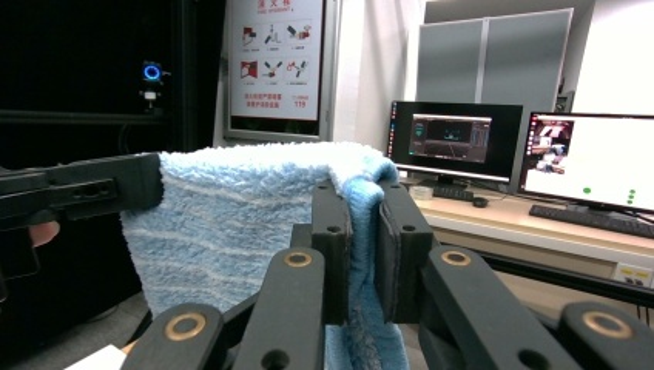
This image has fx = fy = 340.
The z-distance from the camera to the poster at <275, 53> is 1.53 metres.
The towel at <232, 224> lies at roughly 0.14 metres from the camera.
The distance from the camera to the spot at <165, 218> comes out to 0.15 metres.
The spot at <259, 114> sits 1.64 metres from the camera.
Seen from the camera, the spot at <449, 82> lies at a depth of 1.83 metres.
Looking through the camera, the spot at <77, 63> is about 1.21 metres away.
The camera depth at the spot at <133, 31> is 1.35 metres.
